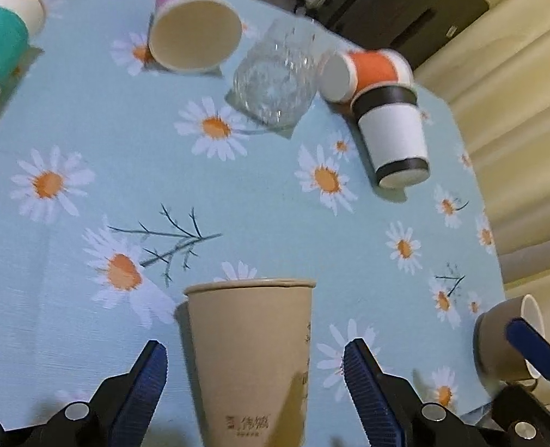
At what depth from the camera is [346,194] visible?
0.987 ft

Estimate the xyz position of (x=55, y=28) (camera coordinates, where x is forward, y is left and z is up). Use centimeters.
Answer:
(21.8, 19.1, 18.4)

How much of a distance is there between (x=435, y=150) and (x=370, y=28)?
0.804 meters

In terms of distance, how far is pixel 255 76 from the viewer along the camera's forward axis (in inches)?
9.92

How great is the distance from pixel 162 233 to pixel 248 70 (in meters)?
0.147

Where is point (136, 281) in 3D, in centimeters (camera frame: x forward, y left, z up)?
(18.3, 8.1, -3.2)

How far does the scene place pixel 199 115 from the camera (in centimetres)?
25.4

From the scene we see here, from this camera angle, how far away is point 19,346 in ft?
0.438

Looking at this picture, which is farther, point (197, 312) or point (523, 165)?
point (523, 165)

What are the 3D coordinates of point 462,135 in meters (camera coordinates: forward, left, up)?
(1.004, -0.642, 0.316)

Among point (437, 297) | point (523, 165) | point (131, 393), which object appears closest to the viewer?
point (131, 393)

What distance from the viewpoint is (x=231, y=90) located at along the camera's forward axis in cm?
28.2

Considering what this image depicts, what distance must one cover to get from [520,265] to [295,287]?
888 millimetres

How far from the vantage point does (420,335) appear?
28.4 centimetres

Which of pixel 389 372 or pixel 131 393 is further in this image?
pixel 389 372

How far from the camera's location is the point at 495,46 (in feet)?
2.764

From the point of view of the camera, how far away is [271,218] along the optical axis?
0.815 feet

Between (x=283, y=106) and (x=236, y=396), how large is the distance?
0.732ft

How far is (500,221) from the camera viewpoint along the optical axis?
84.7 cm

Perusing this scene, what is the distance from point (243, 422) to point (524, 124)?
3.594ft

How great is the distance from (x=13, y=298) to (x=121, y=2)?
298mm

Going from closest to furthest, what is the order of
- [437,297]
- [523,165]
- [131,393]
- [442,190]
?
[131,393] < [437,297] < [442,190] < [523,165]

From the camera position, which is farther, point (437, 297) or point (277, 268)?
point (437, 297)
